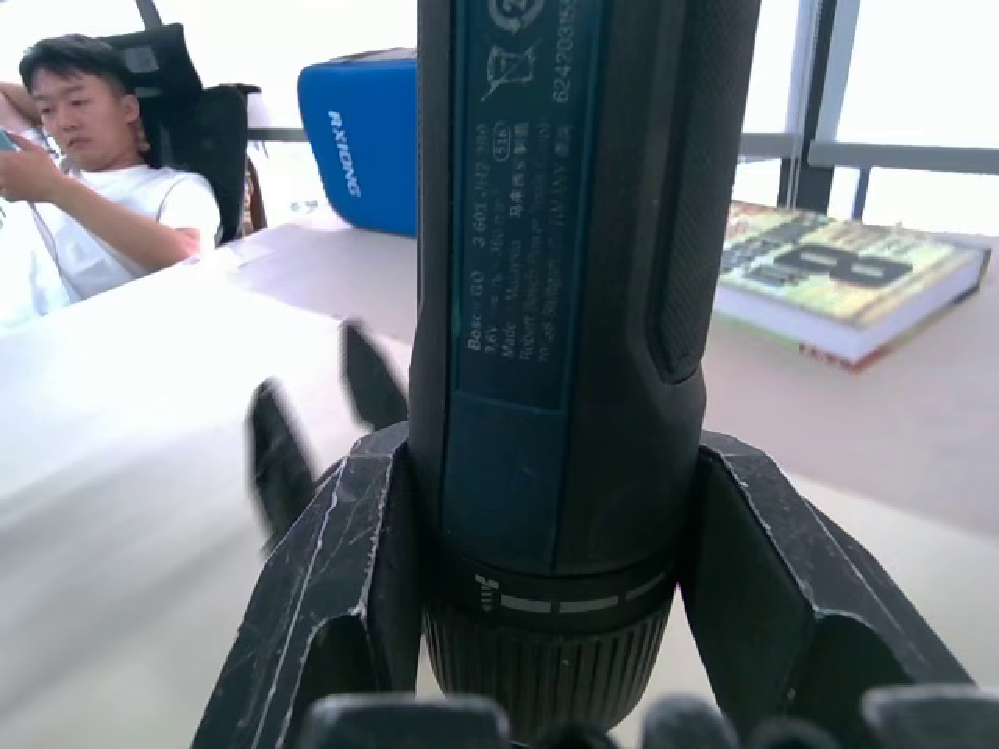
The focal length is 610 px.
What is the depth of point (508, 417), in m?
0.066
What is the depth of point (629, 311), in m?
0.061
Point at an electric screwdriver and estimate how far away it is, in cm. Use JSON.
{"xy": [581, 120], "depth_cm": 5.6}
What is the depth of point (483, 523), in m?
0.071
